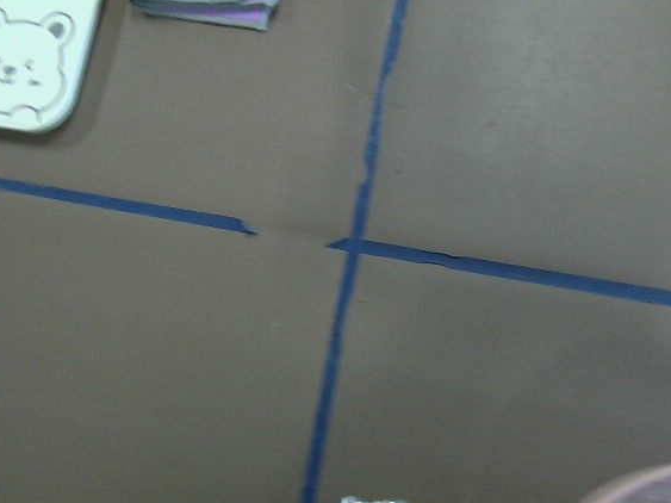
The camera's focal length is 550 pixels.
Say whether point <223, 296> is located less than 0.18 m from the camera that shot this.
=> no
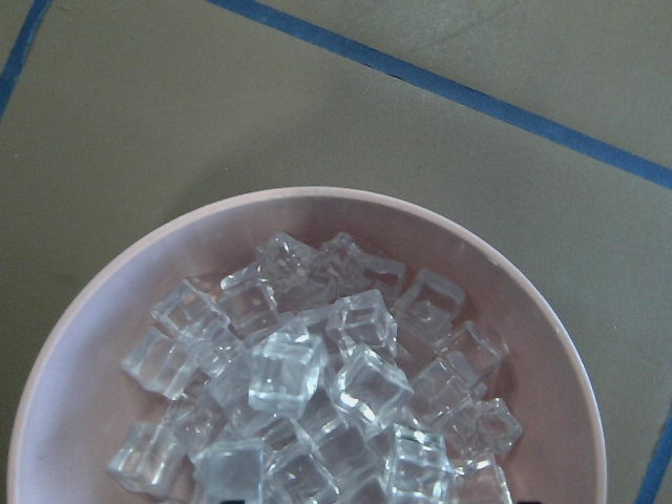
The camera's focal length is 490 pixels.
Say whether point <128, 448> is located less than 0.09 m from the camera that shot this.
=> no
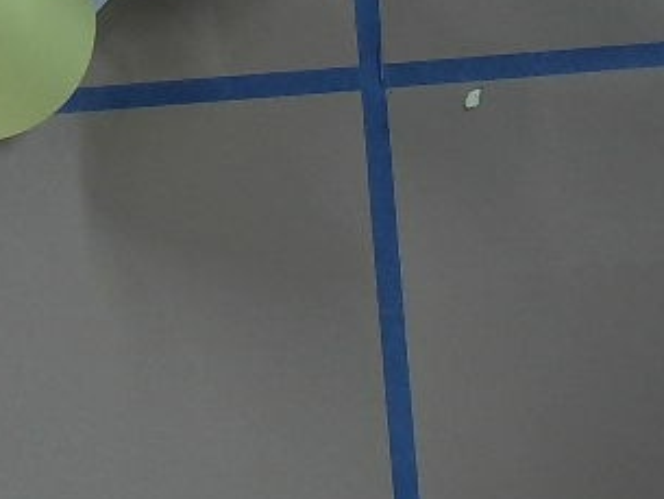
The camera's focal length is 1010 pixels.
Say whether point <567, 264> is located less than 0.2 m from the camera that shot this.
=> no
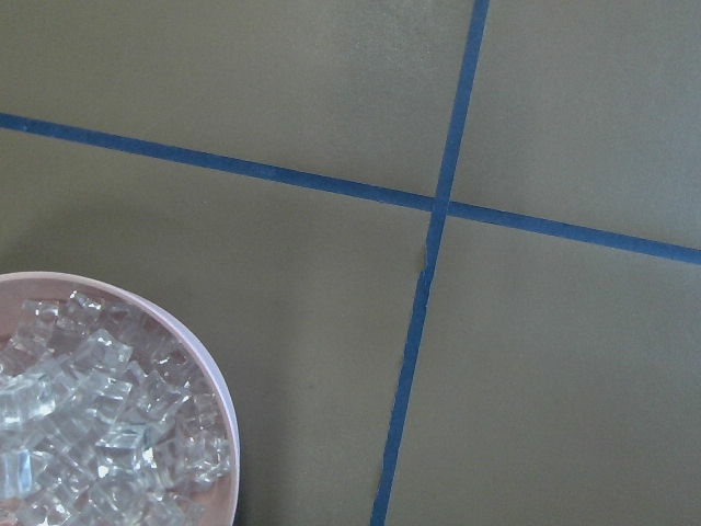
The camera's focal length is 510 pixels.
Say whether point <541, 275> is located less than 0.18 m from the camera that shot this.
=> no
